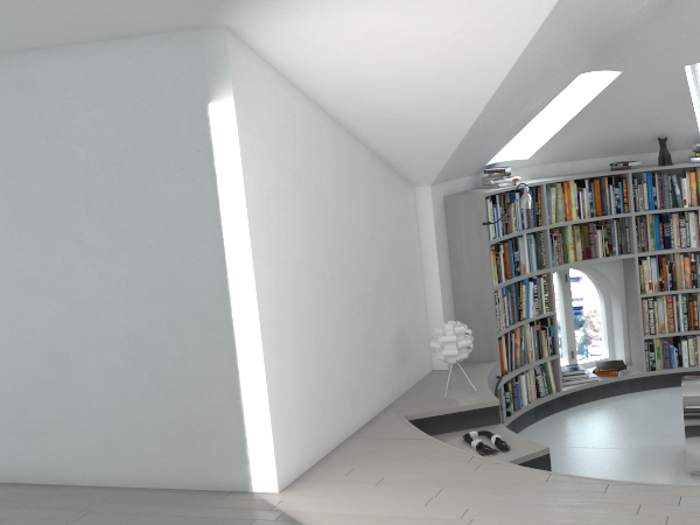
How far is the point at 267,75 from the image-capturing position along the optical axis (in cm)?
600

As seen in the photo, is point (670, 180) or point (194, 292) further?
point (670, 180)

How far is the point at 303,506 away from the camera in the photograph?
5689 millimetres

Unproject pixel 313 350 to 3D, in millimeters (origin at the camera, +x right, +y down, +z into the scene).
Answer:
(-219, 536, 6404)

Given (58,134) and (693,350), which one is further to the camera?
(693,350)

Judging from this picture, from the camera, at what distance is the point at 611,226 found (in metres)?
9.28

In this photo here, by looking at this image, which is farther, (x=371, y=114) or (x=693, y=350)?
(x=693, y=350)

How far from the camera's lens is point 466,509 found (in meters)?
5.36

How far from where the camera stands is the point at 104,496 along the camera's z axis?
20.6 ft

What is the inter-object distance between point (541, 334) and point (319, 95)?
360cm

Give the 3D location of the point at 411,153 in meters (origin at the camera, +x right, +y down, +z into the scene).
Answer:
(0.44, -0.78, 7.35)

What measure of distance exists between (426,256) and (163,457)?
2.82 m

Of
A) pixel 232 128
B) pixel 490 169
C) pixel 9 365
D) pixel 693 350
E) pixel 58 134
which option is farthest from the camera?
pixel 693 350

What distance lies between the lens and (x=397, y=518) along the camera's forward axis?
5357 millimetres

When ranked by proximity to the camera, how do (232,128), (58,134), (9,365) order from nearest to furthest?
1. (232,128)
2. (58,134)
3. (9,365)

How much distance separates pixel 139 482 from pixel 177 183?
5.97 ft

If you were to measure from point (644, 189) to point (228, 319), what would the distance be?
15.8 ft

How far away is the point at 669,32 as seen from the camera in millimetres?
7760

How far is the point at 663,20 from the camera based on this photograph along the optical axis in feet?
24.9

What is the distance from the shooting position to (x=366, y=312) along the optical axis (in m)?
7.16

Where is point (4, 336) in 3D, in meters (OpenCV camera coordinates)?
(-2.10, 0.45, 6.57)

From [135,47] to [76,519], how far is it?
2.64 meters

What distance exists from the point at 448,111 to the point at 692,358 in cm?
424
